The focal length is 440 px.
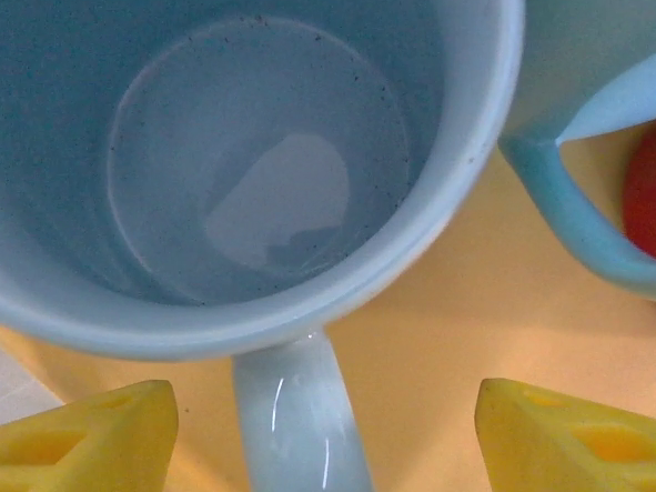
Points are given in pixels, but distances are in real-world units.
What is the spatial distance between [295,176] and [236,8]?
5.2cm

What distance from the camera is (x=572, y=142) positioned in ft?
0.461

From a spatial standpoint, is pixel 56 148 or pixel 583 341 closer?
pixel 56 148

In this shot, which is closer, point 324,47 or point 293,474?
point 293,474

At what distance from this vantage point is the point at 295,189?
136 millimetres

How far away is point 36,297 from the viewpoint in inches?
2.05

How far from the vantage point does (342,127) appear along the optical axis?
0.136 metres

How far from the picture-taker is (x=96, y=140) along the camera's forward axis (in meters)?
0.118

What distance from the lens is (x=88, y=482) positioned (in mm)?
61

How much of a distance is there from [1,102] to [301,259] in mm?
80

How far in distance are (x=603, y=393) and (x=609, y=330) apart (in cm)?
1.9

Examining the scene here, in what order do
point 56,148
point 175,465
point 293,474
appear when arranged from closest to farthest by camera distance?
point 293,474, point 56,148, point 175,465

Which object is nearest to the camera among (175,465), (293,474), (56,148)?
(293,474)

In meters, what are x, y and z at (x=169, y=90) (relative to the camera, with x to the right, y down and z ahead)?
(-0.049, -0.048, 0.132)

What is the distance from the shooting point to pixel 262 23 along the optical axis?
0.132m

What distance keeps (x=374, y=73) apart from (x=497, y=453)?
10.5cm

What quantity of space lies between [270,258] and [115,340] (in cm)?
8.2

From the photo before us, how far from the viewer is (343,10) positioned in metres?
0.115

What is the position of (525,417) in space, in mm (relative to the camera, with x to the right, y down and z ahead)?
(33, 29, 74)

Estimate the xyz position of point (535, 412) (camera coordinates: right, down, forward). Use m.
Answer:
(0.035, 0.028, 0.074)

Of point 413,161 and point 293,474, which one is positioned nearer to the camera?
point 293,474

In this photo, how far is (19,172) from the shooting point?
7.9cm

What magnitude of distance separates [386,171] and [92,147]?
84mm
